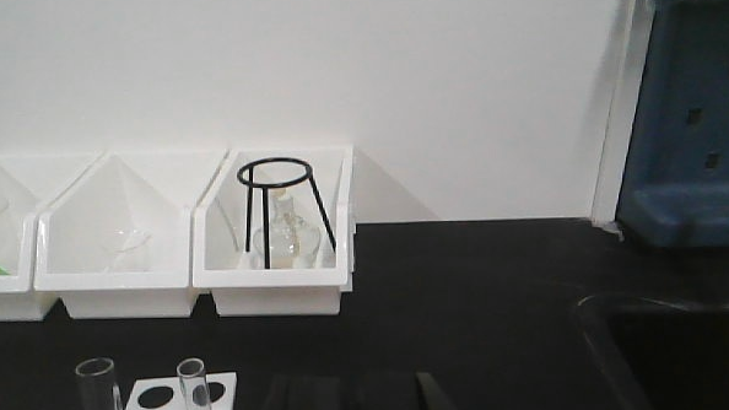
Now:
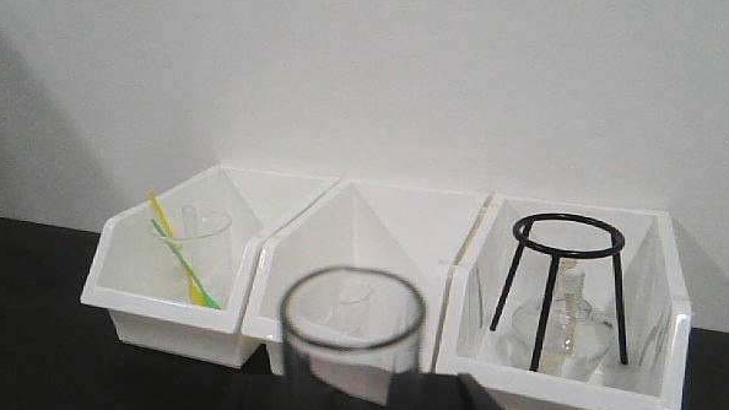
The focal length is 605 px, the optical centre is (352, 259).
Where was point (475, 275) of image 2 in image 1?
[221, 213]
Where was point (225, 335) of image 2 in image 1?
[20, 295]
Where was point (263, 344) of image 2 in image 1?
[58, 297]
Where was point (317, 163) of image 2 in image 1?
[80, 142]
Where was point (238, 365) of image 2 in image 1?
[40, 317]
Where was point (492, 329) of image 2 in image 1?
[247, 251]
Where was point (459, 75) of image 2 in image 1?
[182, 57]
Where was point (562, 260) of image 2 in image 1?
[271, 191]
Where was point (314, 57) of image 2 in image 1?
[56, 51]
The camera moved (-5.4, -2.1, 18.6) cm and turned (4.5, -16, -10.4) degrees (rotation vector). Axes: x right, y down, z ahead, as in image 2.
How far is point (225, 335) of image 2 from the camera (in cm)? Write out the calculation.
In image 1: (20, 295)
Lens distortion: small
With the camera's turn undone = (20, 295) rotated by (-4.5, 16, 10.4) degrees = (209, 296)
Disparity in y = 296 − 335 = -39 px
Pixels from centre = 296 − 259 = 37 px
Depth = (focal length × move down − pixels from centre × move ahead) / disparity = (605 × (-2.1) − 37 × 18.6) / (-39) = (-1270.5 − 688.2) / (-39) = -1958.7 / (-39) = 50.2 cm
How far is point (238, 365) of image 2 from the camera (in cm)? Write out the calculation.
In image 1: (40, 317)
Lens distortion: small
With the camera's turn undone = (40, 317) rotated by (-4.5, 16, 10.4) degrees = (220, 320)
Disparity in y = 320 − 365 = -45 px
Pixels from centre = 320 − 259 = 61 px
Depth = (focal length × move down − pixels from centre × move ahead) / disparity = (605 × (-2.1) − 61 × 18.6) / (-45) = (-1270.5 − 1134.6) / (-45) = -2405.1 / (-45) = 53.4 cm
